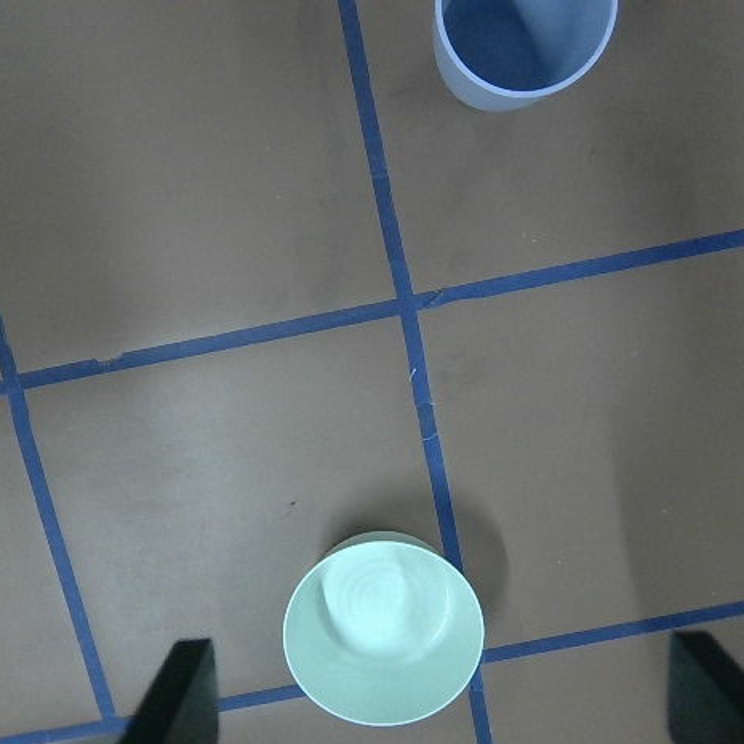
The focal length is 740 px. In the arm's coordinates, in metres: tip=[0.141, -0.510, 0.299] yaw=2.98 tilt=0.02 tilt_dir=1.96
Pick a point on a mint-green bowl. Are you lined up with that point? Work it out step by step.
Mint-green bowl: pixel (383, 628)
Spot straight below the gripper: (398, 416)
Gap right in the picture: about -0.013 m
Gap up in the picture: about -0.140 m
Picture right, in the arm's axes = (cos(yaw), sin(yaw)) = (cos(2.98), sin(2.98)) = (-0.987, 0.161)
Picture up, in the arm's axes = (-sin(yaw), cos(yaw)) = (-0.161, -0.987)
Move = gap right * picture right + gap up * picture up = -0.013 * (-0.987, 0.161) + (-0.140) * (-0.161, -0.987) = (0.035, 0.136) m
New position = tip + move = (0.141, -0.510) + (0.035, 0.136) = (0.176, -0.374) m
Length of the move = sqrt(0.035^2 + 0.136^2) = 0.140 m
Lined up (within 0.02 m)? 0.140 >= 0.02, so no
